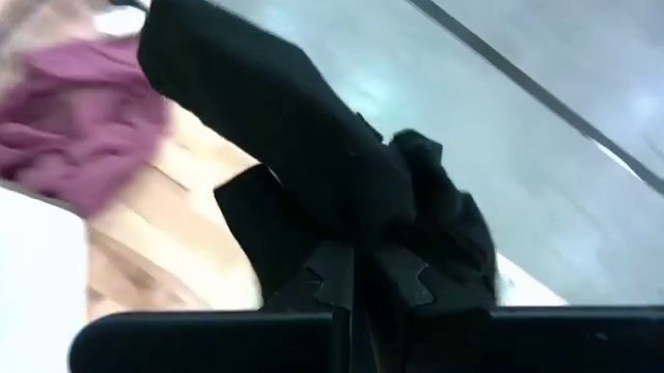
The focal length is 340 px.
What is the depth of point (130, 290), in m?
0.379
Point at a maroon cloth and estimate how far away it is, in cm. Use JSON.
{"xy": [84, 110], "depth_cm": 36.9}
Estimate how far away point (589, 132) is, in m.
1.582
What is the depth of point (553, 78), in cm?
161.0
